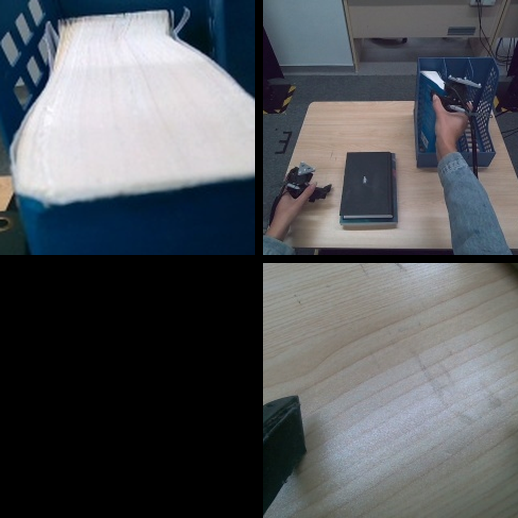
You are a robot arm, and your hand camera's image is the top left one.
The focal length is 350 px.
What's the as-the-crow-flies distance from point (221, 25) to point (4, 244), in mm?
Just about 81 mm.
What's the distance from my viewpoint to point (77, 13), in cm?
Close to 19.9 cm.
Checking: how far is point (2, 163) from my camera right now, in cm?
Maybe 136.4 cm.
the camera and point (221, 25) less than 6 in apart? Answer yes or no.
yes
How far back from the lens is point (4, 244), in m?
I'd say 0.073 m.
